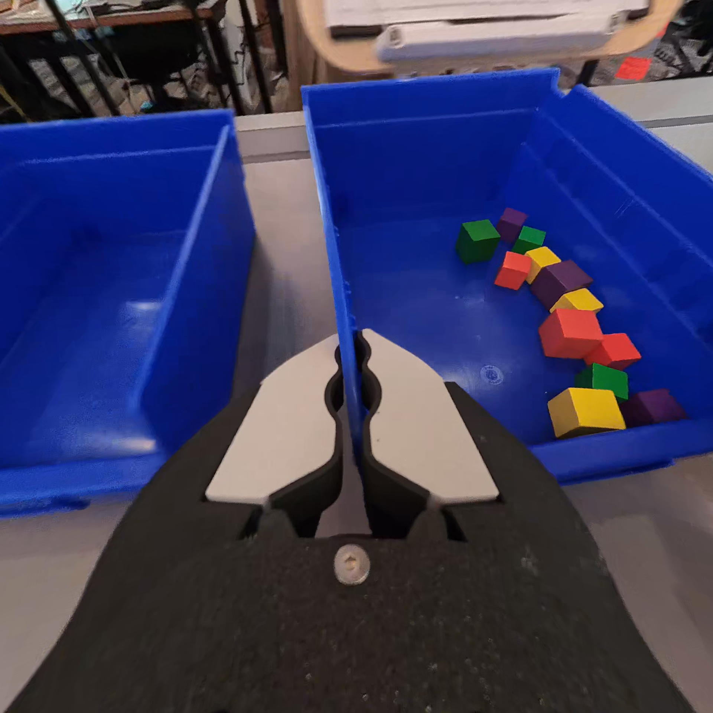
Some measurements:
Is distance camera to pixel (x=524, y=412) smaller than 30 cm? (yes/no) Yes
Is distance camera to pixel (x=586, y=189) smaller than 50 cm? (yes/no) Yes
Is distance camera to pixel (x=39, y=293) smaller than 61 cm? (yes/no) Yes
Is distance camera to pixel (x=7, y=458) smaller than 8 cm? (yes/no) No
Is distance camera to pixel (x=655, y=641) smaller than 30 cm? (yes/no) Yes
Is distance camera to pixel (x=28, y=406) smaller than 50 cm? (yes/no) Yes
